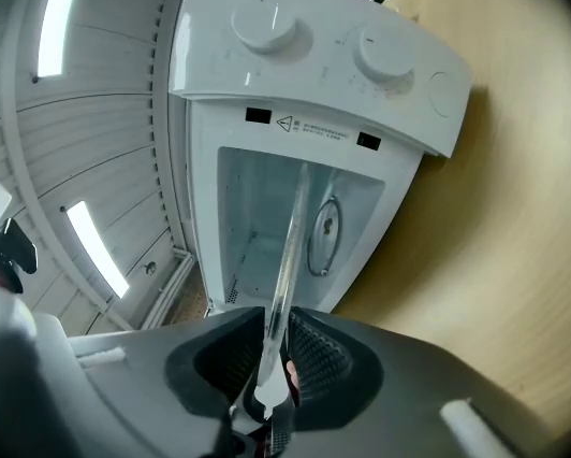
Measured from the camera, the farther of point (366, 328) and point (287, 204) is point (287, 204).
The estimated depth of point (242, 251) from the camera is 398 mm.
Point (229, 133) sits 128 mm from the camera.
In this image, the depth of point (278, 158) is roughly 385 mm.
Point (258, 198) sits 439 mm from the camera.
